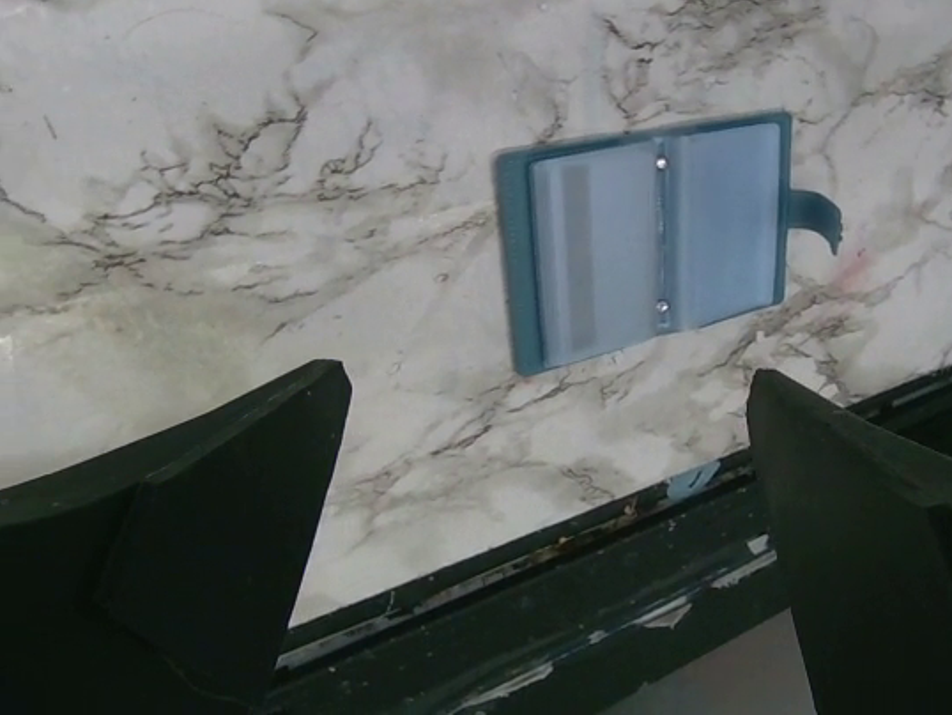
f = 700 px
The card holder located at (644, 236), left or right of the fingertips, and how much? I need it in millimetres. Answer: Right by 41 mm
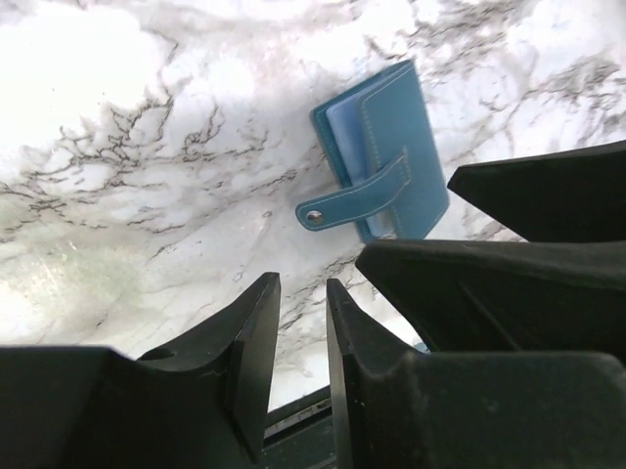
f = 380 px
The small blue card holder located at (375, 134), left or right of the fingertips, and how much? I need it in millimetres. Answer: Right by 39 mm
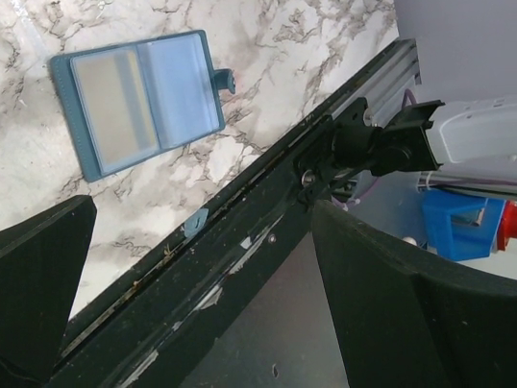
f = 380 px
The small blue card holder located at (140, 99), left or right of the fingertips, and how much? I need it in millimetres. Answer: Left by 59 mm
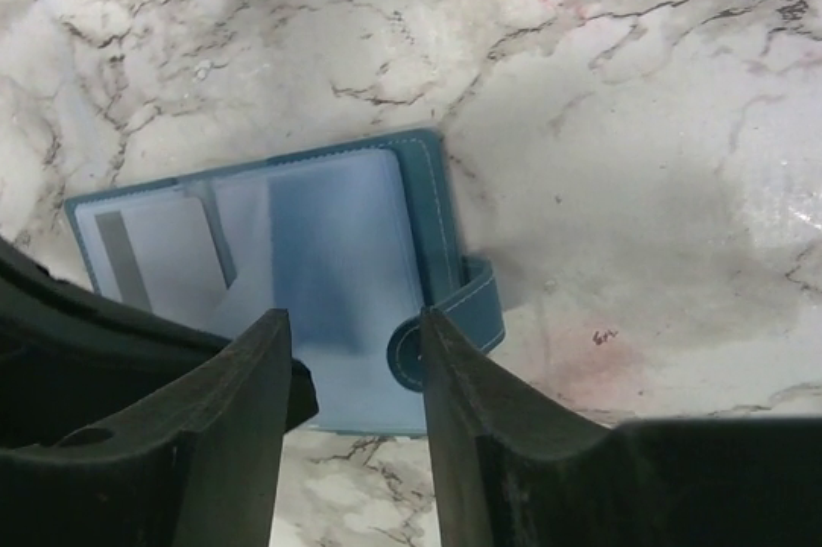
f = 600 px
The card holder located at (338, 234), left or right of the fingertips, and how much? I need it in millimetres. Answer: Left by 6 mm
